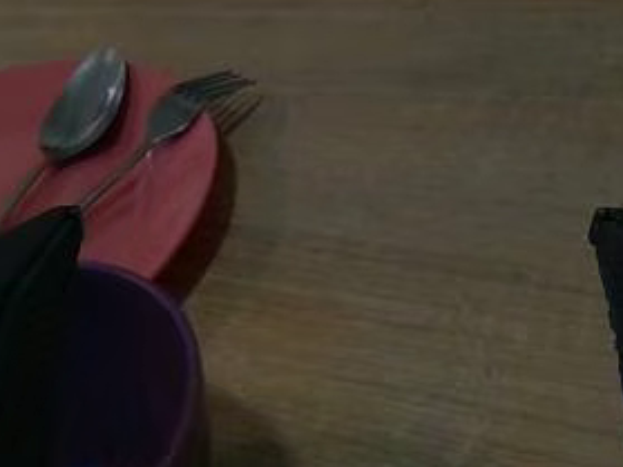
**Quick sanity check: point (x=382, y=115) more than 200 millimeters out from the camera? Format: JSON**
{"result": true}

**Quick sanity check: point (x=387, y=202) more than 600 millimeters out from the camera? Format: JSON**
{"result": false}

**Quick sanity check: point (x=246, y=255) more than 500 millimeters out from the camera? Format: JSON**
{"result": false}

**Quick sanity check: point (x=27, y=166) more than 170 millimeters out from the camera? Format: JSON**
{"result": true}

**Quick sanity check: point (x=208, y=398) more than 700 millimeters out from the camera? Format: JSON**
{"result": false}

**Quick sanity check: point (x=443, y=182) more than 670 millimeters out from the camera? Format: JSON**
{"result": false}

